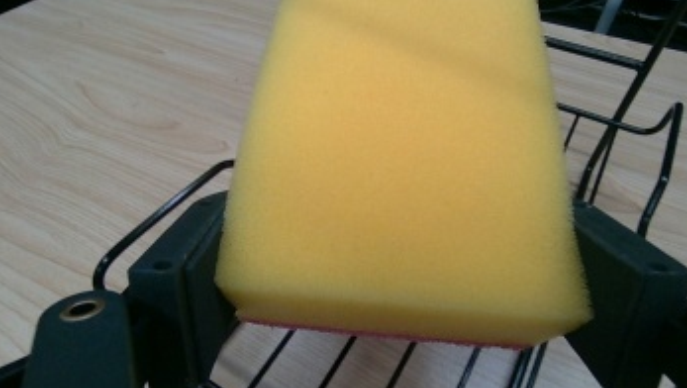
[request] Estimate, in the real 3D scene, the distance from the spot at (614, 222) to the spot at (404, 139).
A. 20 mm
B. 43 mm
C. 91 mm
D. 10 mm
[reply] B.
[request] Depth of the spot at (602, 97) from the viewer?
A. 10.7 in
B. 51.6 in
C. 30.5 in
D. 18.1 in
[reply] A.
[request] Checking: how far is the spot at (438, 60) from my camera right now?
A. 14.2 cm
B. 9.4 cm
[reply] B.
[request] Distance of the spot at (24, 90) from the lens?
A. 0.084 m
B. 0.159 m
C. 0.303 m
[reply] C.
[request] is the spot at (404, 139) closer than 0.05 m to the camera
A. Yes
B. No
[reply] B.
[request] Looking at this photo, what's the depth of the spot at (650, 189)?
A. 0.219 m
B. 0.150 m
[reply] A.
